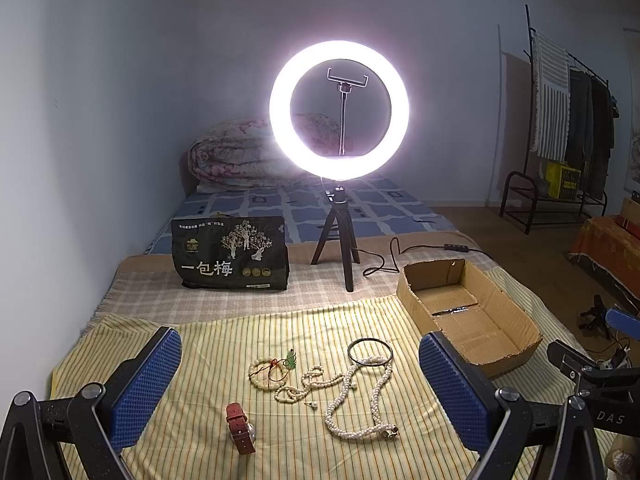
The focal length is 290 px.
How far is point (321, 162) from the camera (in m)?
0.495
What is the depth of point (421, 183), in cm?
186.5
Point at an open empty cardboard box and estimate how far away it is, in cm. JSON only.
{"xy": [466, 314], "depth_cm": 45.3}
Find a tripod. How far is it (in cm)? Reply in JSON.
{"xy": [340, 210], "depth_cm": 54.8}
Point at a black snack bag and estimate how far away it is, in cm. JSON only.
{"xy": [231, 259], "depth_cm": 54.6}
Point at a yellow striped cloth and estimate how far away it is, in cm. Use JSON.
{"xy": [297, 468], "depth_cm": 25.4}
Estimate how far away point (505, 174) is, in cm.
184.3
